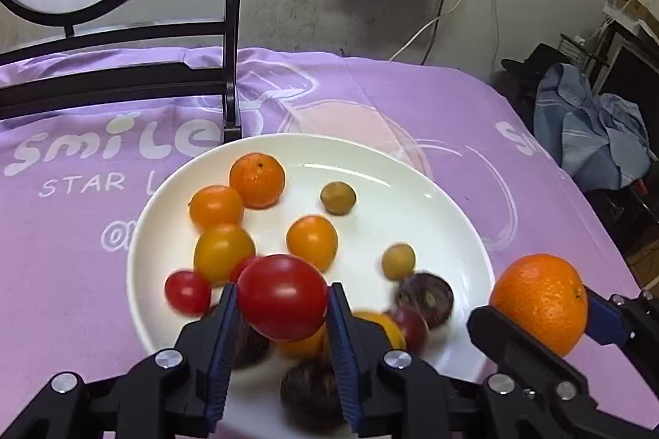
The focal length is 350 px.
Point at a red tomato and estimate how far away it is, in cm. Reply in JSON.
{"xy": [283, 305], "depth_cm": 10.3}
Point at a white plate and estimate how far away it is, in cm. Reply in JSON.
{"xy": [433, 199], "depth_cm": 27.9}
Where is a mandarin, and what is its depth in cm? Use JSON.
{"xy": [539, 311], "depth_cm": 9.1}
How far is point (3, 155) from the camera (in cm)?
30.0
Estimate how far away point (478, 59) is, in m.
1.017
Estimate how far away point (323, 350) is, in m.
0.180
